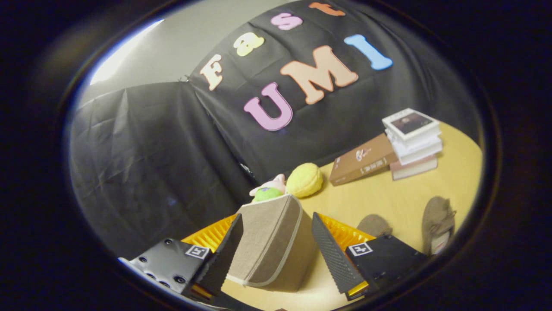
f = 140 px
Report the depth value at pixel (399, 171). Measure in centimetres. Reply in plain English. The camera is separated from pixel (399, 171) by 31.8 centimetres.
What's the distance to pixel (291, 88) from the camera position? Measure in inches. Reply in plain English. Looking through the camera, pixel (291, 88) is about 29.0 inches away.
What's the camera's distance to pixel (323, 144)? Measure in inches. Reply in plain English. The camera sees pixel (323, 144) at a depth of 32.7 inches.
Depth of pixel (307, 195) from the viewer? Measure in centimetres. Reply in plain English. The distance from the camera to pixel (307, 195) is 57.4 centimetres.
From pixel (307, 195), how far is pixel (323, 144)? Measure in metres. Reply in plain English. The straight-line distance between pixel (307, 195) and pixel (323, 144) is 0.412 metres.
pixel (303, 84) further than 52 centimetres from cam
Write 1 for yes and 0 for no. 1
